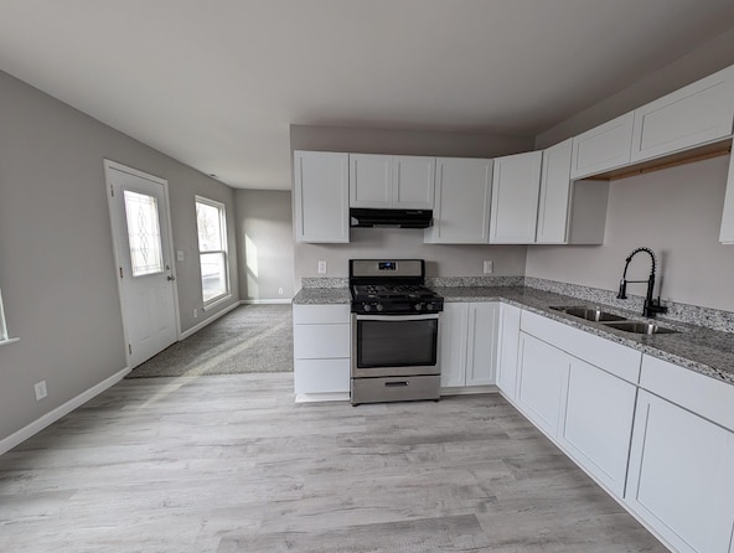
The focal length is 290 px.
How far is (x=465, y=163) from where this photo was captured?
278 cm

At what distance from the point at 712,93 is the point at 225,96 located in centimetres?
302

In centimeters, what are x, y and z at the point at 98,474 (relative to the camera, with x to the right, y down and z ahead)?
(-165, 122, 186)

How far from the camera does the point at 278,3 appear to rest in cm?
146

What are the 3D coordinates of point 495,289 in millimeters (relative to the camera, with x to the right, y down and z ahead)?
(1370, 140, 3070)

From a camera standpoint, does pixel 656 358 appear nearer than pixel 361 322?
Yes

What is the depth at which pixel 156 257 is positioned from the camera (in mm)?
3826

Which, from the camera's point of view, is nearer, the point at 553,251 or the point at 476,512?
the point at 476,512

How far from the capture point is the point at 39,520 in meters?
1.56

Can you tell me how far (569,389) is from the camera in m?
1.84

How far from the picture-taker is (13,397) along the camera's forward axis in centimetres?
210

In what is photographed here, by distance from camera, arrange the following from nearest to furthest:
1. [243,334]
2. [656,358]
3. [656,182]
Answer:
[656,358], [656,182], [243,334]

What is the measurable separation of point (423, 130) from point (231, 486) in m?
3.31

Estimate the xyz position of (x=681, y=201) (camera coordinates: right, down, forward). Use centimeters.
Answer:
(196, -47, 176)

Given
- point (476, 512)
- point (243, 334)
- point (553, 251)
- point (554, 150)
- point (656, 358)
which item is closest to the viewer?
point (656, 358)

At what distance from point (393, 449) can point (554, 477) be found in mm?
1011

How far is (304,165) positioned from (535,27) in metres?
1.87

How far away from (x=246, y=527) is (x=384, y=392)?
1354 mm

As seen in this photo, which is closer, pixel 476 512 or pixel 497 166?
pixel 476 512

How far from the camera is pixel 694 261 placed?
1.69 metres

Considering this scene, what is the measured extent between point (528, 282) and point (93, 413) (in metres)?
4.24

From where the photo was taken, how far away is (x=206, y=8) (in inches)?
58.9

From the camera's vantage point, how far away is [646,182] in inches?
77.9
